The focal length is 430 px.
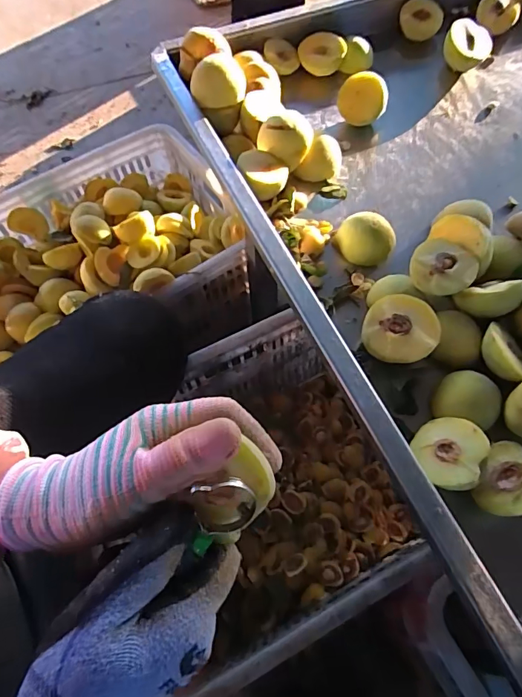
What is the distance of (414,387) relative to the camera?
413mm

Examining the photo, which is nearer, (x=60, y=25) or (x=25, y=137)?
(x=25, y=137)

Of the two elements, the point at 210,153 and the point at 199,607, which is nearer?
the point at 199,607

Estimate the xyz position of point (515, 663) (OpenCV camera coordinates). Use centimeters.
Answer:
(16.1, 20.0, 25.9)

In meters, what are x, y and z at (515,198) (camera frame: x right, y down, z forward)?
(0.312, -0.180, 0.540)

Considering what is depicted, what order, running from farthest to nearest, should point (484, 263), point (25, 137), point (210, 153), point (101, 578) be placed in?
point (25, 137), point (210, 153), point (484, 263), point (101, 578)

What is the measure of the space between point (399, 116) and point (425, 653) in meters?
0.698

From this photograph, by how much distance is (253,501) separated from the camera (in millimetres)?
222

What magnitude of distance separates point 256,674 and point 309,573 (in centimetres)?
15.3

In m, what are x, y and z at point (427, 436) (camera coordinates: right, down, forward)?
(0.145, 0.078, 0.370)

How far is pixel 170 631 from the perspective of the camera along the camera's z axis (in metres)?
0.190

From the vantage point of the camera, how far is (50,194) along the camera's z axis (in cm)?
80.4

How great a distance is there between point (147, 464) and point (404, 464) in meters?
0.211

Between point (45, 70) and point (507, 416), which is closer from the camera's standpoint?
point (507, 416)

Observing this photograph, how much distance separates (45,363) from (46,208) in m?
0.516

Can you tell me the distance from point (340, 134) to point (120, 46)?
1248 millimetres

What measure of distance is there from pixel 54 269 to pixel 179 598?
67.5 centimetres

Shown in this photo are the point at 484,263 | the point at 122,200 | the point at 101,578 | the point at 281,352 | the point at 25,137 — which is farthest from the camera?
the point at 25,137

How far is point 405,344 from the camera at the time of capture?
398 mm

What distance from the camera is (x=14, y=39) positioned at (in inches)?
62.50

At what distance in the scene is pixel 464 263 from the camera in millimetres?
429

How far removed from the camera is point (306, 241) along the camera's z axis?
1.609 ft

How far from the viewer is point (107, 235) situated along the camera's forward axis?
691mm
